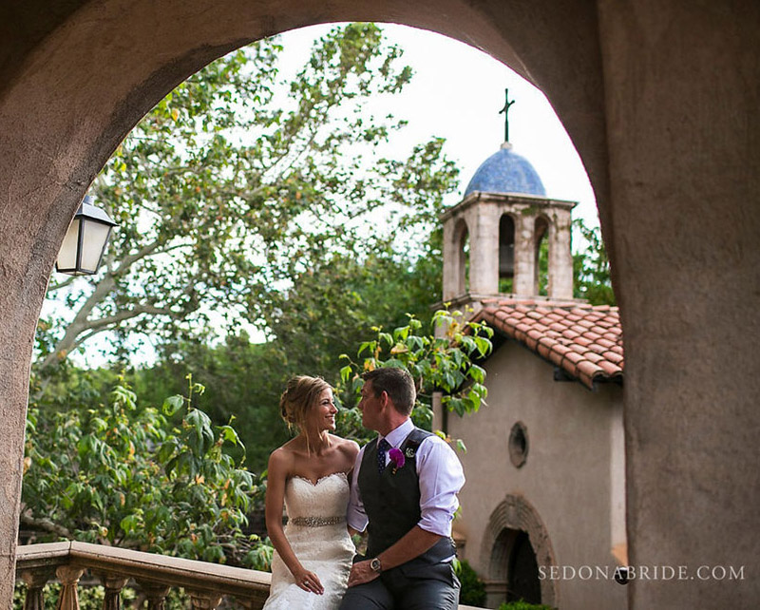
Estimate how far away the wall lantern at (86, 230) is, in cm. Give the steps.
Opposite edges: (90, 196), (60, 272)
Actual size ≈ 35.4 cm
Size in the image = √((90 − 60)² + (272 − 196)²) = 82 px
Focal length ≈ 870 px
Distance from the camera = focal length × actual size ÷ size in the image = 870 × 35.4 ÷ 82 = 375.6 cm
